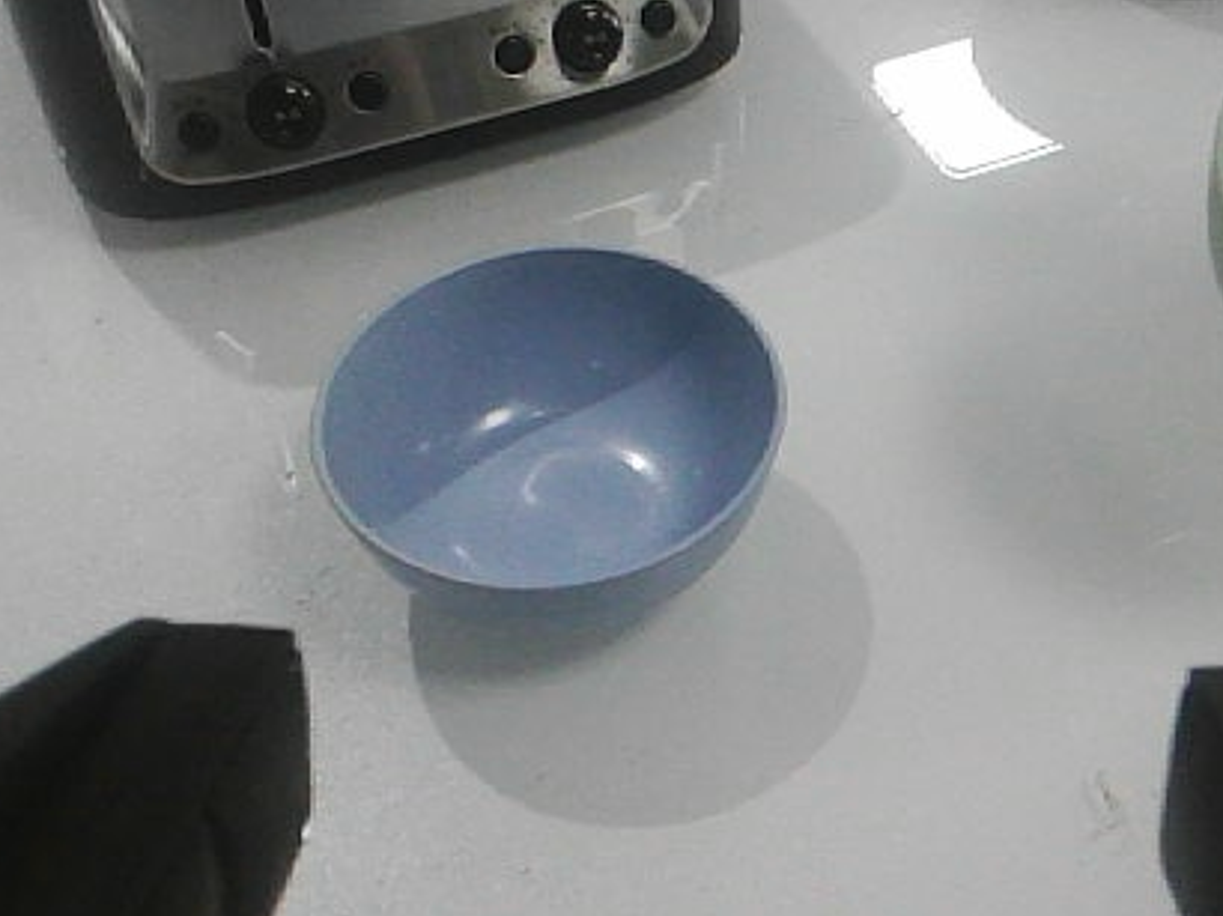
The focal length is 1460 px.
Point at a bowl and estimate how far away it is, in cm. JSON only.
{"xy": [547, 431], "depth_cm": 47.8}
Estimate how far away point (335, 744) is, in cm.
41.1
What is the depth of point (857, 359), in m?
0.514
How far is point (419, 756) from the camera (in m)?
0.408
